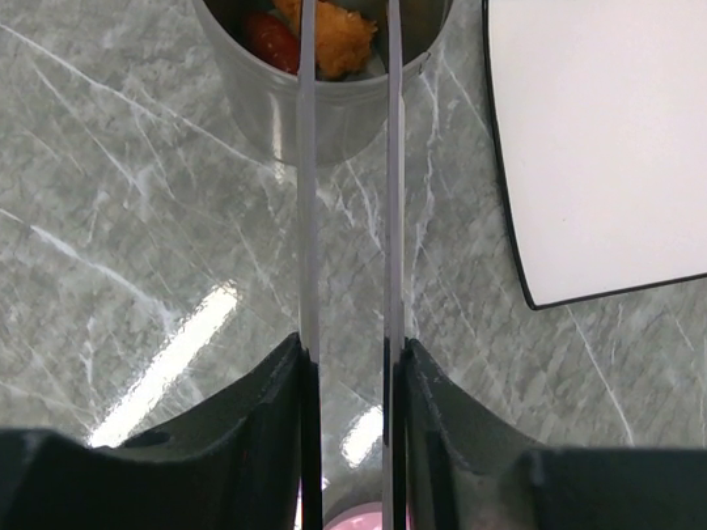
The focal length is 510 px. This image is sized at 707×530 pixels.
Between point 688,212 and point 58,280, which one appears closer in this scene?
point 58,280

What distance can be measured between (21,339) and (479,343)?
29.9 centimetres

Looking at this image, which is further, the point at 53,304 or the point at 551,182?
the point at 551,182

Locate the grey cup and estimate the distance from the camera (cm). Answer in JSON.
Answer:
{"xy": [276, 100], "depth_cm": 21.8}

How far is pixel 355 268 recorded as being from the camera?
0.350 meters

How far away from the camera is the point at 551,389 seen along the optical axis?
14.53 inches

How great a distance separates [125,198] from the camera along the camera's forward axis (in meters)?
0.331

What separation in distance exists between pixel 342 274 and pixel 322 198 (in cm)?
5.2

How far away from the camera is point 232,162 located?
1.115ft

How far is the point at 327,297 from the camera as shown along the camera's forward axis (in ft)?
1.141

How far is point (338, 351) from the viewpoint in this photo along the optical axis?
349 millimetres

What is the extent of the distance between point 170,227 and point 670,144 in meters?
0.357

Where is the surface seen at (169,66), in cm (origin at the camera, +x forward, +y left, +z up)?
(33.5, 11.7, 12.6)

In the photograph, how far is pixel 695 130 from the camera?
1.208 ft

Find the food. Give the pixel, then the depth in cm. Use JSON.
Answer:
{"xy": [334, 35], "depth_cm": 30.7}

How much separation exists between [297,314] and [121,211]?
129 millimetres

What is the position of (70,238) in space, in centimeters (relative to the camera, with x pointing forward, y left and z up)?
(32.7, 17.7, 1.6)

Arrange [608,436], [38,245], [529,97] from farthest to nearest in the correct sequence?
1. [608,436]
2. [529,97]
3. [38,245]

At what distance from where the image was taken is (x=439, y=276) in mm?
358
